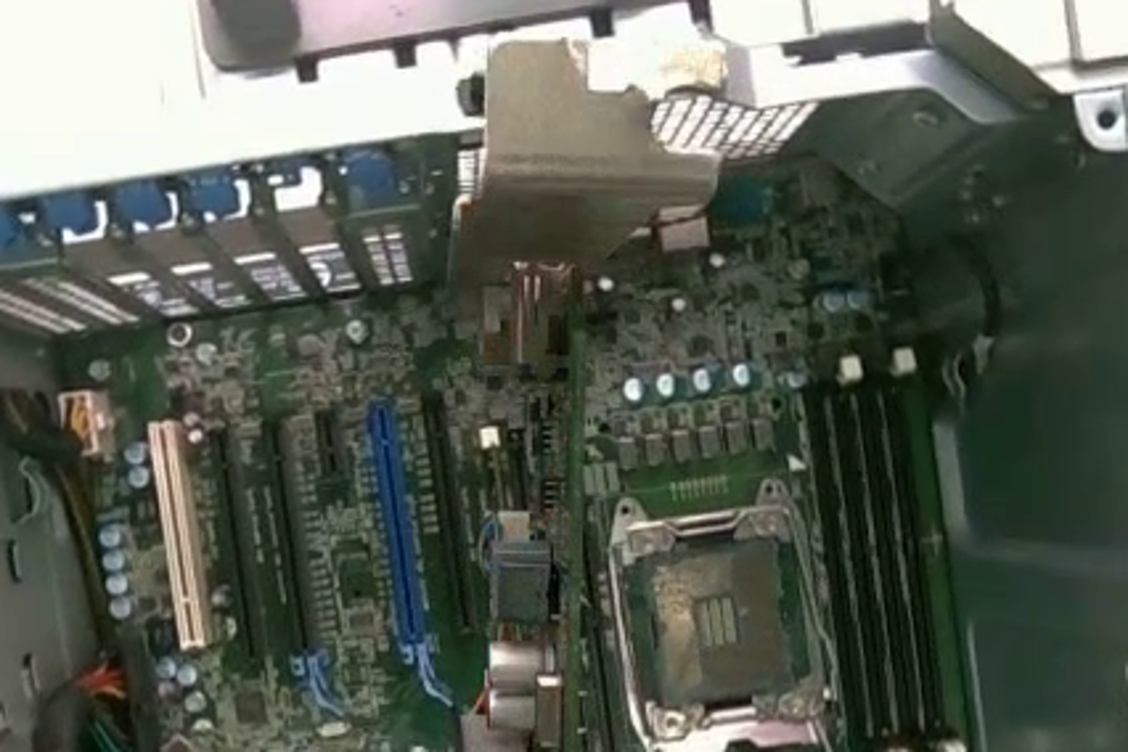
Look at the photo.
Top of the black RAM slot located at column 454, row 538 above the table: 21 mm
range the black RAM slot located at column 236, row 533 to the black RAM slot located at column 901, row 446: 255 mm
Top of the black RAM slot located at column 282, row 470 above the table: 19 mm
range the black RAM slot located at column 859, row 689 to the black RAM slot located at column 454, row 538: 165 mm
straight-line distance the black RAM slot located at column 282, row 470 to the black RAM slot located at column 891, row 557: 235 mm
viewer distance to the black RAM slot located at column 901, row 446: 395 mm
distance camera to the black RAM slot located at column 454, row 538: 397 mm
